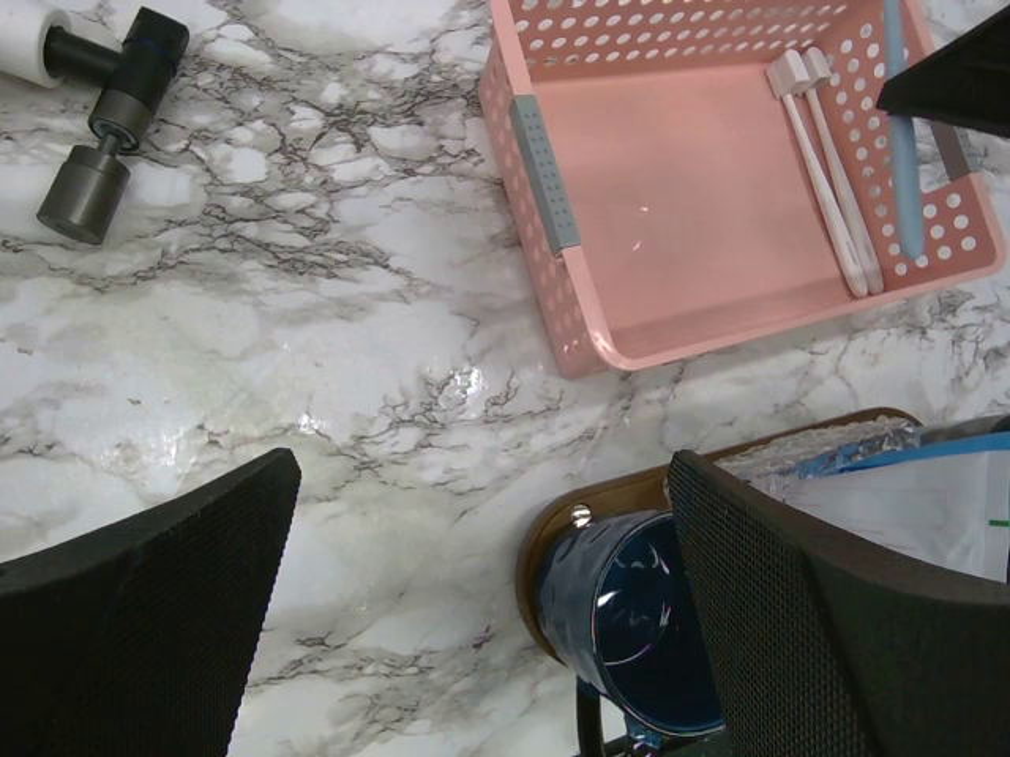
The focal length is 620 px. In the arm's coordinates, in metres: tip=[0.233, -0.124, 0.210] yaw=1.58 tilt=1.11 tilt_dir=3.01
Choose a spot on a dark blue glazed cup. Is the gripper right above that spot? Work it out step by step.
Dark blue glazed cup: at (616, 606)
Spot straight below the gripper: (394, 494)
Gap right in the image ~ 0.114 m
Gap up in the image ~ -0.058 m
Image right, in the arm's axes = (cos(yaw), sin(yaw)) = (cos(1.58), sin(1.58)) = (-0.009, 1.000)
Image up, in the arm's axes = (-sin(yaw), cos(yaw)) = (-1.000, -0.009)
Move = gap right * image right + gap up * image up = 0.114 * (-0.009, 1.000) + (-0.058) * (-1.000, -0.009) = (0.057, 0.115) m
Goal = tip + move = (0.233, -0.124) + (0.057, 0.115) = (0.290, -0.009) m
Distance to move = sqrt(0.057**2 + 0.115**2) = 0.128 m
Lined up (within 0.02 m)? 0.128 >= 0.02, so no
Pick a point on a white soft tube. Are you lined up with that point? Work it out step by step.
White soft tube: at (26, 46)
Spot straight below the gripper: (394, 494)
Gap right in the image ~ -0.186 m
Gap up in the image ~ 0.206 m
Image right, in the arm's axes = (cos(yaw), sin(yaw)) = (cos(1.58), sin(1.58)) = (-0.009, 1.000)
Image up, in the arm's axes = (-sin(yaw), cos(yaw)) = (-1.000, -0.009)
Move = gap right * image right + gap up * image up = -0.186 * (-0.009, 1.000) + 0.206 * (-1.000, -0.009) = (-0.204, -0.188) m
Goal = tip + move = (0.233, -0.124) + (-0.204, -0.188) = (0.029, -0.312) m
Distance to move = sqrt((-0.204)**2 + (-0.188)**2) = 0.277 m
Lined up (within 0.02 m)? 0.277 >= 0.02, so no
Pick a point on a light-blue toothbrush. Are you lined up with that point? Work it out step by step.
Light-blue toothbrush: at (903, 133)
Spot straight below the gripper: (394, 494)
Gap right in the image ~ 0.221 m
Gap up in the image ~ 0.169 m
Image right, in the arm's axes = (cos(yaw), sin(yaw)) = (cos(1.58), sin(1.58)) = (-0.009, 1.000)
Image up, in the arm's axes = (-sin(yaw), cos(yaw)) = (-1.000, -0.009)
Move = gap right * image right + gap up * image up = 0.221 * (-0.009, 1.000) + 0.169 * (-1.000, -0.009) = (-0.171, 0.219) m
Goal = tip + move = (0.233, -0.124) + (-0.171, 0.219) = (0.062, 0.095) m
Distance to move = sqrt((-0.171)**2 + 0.219**2) = 0.278 m
Lined up (within 0.02 m)? 0.278 >= 0.02, so no
